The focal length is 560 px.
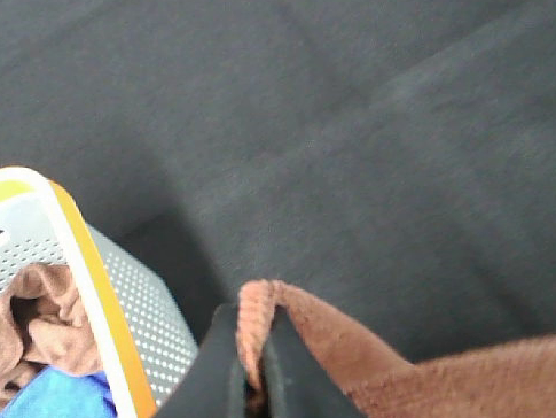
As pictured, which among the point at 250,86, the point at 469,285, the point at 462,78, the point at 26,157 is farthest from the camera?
the point at 26,157

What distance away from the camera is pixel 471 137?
49.8cm

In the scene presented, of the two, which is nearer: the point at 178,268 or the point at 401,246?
the point at 401,246

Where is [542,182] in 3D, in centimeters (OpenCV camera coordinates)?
(21.0, -2.2, 46.6)

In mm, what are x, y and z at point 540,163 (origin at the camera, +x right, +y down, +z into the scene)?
(212, -37, 473)

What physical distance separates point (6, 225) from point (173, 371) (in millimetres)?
170

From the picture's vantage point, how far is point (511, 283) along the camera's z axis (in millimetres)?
442

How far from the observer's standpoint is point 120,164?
59.8 centimetres

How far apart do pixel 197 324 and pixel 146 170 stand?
0.179 metres

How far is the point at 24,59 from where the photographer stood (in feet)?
2.341

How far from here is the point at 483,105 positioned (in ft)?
1.665

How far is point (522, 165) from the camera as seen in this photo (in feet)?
1.562

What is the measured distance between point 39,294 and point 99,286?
177 millimetres

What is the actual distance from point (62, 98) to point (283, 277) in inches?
14.43

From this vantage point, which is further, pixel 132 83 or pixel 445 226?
pixel 132 83

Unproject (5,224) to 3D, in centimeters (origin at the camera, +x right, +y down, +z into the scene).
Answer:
(-20.5, 1.2, 41.8)

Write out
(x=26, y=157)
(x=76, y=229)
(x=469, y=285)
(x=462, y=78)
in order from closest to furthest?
1. (x=76, y=229)
2. (x=469, y=285)
3. (x=462, y=78)
4. (x=26, y=157)

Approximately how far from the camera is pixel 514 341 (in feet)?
1.395

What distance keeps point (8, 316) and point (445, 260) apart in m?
0.364

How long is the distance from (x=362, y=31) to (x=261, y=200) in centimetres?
20.3

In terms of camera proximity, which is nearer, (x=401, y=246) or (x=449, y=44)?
(x=401, y=246)

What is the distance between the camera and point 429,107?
0.521 meters

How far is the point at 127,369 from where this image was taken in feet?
0.996
